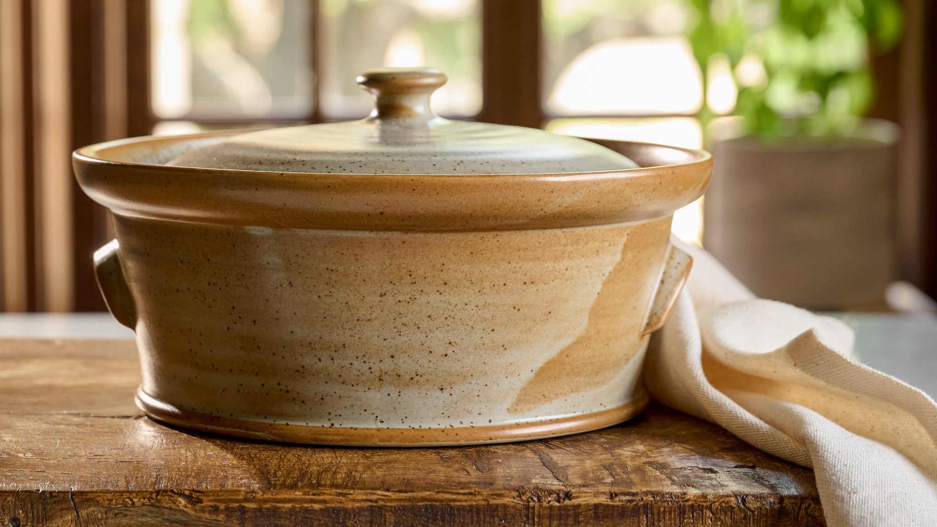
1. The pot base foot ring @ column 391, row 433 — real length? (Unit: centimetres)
About 22.5 cm, I think.
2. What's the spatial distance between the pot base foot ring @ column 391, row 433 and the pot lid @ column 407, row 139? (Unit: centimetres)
Straight line: 13.5 cm.
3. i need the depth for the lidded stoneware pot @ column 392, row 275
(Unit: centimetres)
The camera is 62.9 cm from the lidded stoneware pot @ column 392, row 275.
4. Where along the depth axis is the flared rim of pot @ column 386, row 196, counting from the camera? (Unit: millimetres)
It's about 607 mm away.
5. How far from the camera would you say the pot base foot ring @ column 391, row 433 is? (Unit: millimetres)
Looks like 658 mm.
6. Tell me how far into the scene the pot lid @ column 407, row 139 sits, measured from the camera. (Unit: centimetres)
It's 68.5 cm away.
